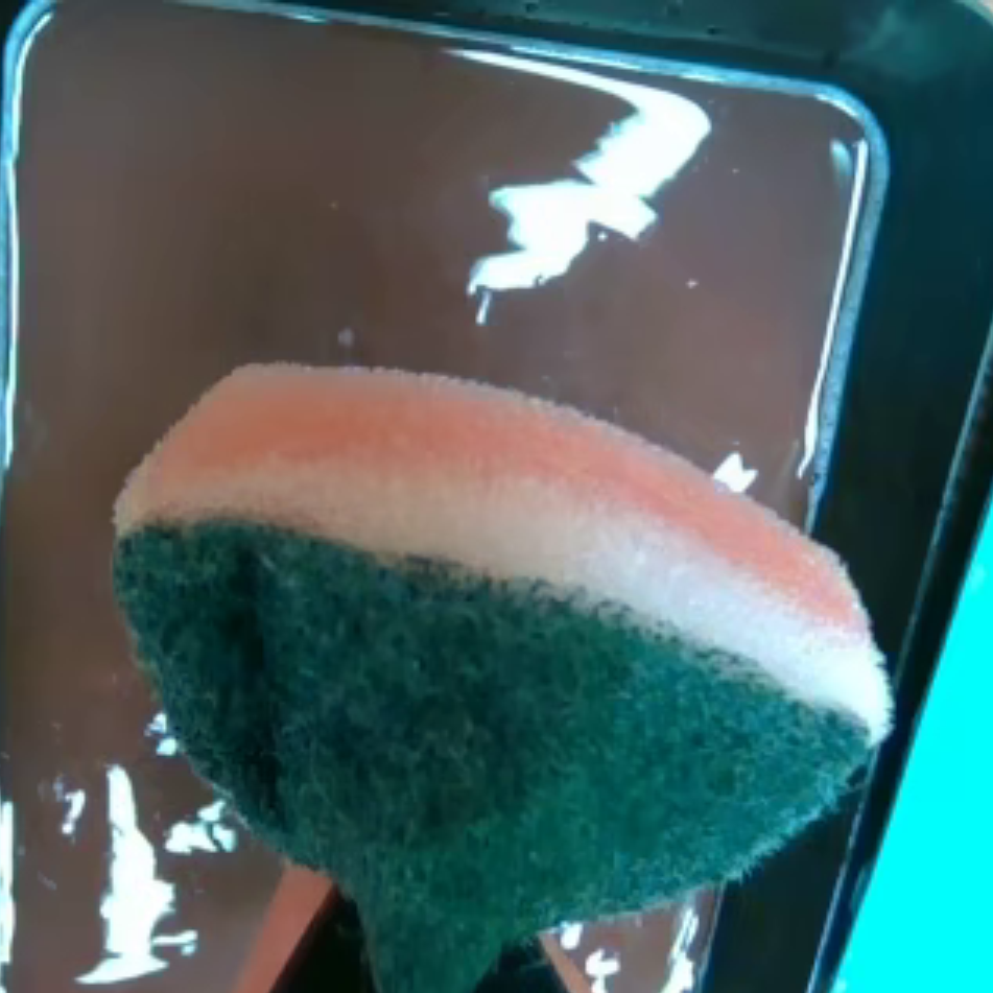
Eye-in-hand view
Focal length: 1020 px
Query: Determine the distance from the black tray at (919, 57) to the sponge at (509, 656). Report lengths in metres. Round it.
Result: About 0.17 metres.
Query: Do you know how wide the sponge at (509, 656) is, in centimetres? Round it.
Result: About 4 centimetres.
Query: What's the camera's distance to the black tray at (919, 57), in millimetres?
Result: About 177 millimetres.
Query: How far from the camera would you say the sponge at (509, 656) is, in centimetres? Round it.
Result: About 6 centimetres.
